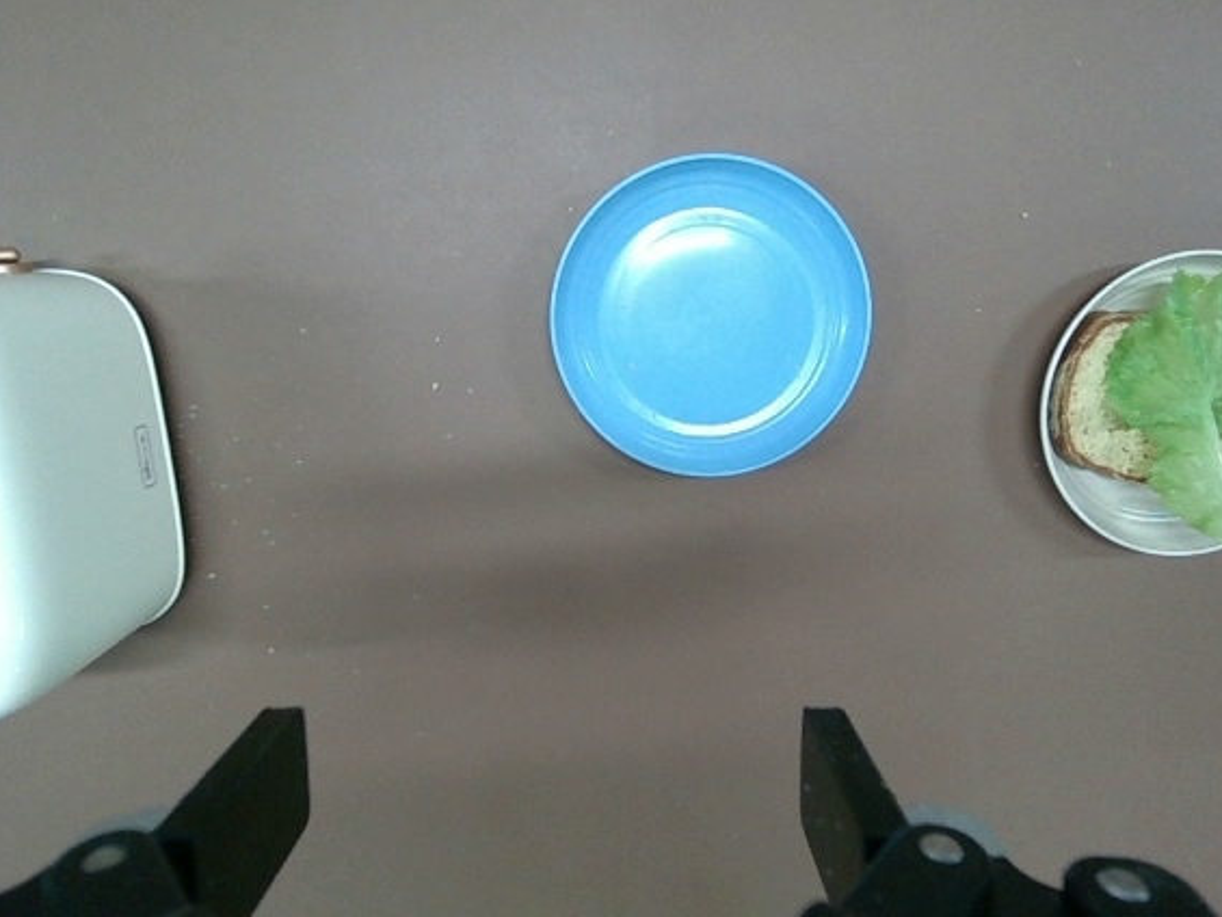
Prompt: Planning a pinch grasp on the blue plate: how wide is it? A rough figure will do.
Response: 20 centimetres.

